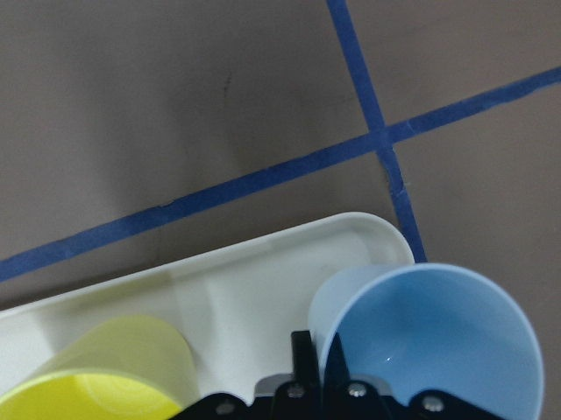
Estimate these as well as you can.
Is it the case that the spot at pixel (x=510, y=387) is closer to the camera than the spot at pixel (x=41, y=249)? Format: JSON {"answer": true}
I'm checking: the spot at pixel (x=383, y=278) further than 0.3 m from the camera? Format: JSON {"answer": false}
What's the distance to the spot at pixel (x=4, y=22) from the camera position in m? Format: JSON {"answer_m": 0.187}
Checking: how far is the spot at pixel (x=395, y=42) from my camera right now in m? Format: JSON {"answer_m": 0.221}
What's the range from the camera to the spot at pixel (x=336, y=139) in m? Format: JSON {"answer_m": 0.219}
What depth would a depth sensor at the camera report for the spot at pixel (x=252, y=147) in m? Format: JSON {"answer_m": 0.211}
